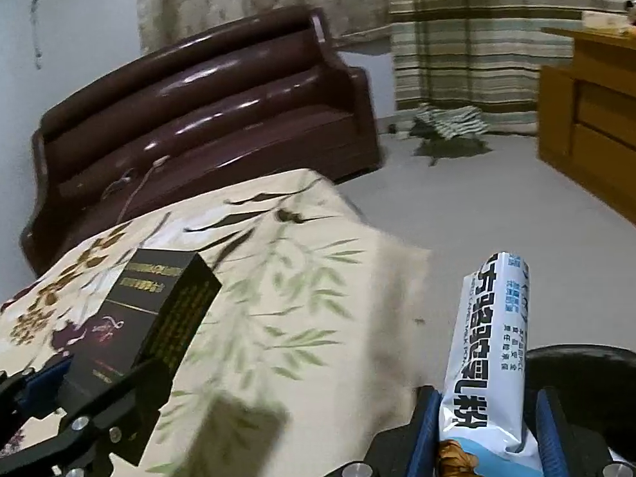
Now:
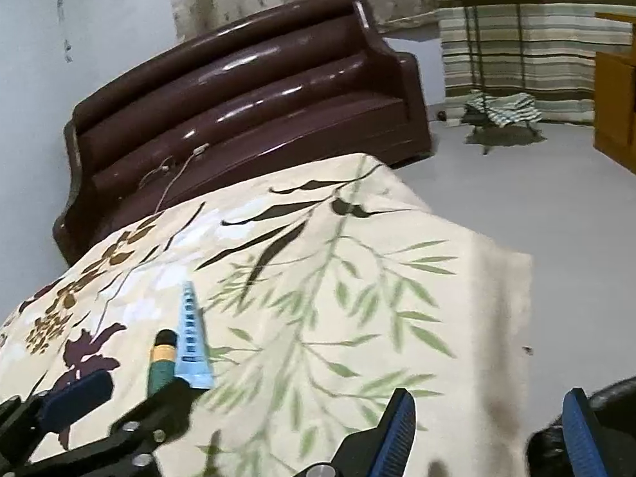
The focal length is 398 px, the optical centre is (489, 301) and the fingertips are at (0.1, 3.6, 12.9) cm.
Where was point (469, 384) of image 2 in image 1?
[361, 338]
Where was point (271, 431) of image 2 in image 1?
[221, 377]
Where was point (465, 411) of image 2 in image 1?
[356, 356]
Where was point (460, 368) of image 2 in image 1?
[356, 327]
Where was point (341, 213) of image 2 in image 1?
[283, 220]
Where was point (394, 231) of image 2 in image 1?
[321, 233]
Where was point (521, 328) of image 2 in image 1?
[414, 305]
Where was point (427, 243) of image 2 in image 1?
[344, 241]
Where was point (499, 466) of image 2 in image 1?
[382, 400]
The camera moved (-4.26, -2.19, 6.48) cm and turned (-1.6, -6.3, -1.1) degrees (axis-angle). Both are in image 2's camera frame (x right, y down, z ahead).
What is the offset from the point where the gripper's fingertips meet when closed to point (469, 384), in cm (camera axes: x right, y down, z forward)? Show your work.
In image 1: (361, 338)
Lens distortion: too large to triangulate
Depth by eye ≈ 17.2 cm
Right of the camera = (x − centre x) × depth / focal length = (469 − 489) × 17.2 / 398 = -0.9 cm
Down from the camera = (y − centre y) × depth / focal length = (384 − 301) × 17.2 / 398 = 3.6 cm
From the fingertips = (right, down, depth) − fingertips = (-0.9, 3.6, 17.2) − (0.1, 3.6, 12.9) = (-1.0, 0.0, 4.3) cm
Between the fingers? no
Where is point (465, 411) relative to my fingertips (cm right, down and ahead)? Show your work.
In image 1: (356, 356)
Lens distortion: small
With the camera's turn undone = (356, 356) rotated by (1.6, 6.3, 1.1) degrees = (403, 341)
Disparity in y = 341 − 411 = -70 px
Pixels from centre = 341 − 301 = 40 px
Depth = (focal length × move down − pixels from centre × move ahead) / disparity = (398 × (-2.19) − 40 × 6.48) / (-70) = (-871.62 − 259.2) / (-70) = -1130.82 / (-70) = 16.2 cm
Right of the camera ≈ -1.0 cm
Down from the camera ≈ 4.6 cm
From the fingertips = (right, down, depth) − fingertips = (-1.0, 4.6, 16.2) − (0.1, 3.6, 12.9) = (-1.1, 1.0, 3.3) cm
Between the fingers? no
